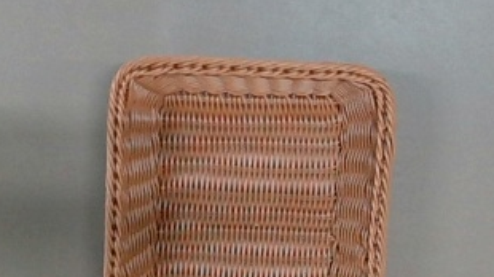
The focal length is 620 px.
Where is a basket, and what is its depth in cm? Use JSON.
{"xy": [249, 166], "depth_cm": 59.0}
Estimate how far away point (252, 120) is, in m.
0.587
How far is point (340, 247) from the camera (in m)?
0.587
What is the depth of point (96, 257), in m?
0.595
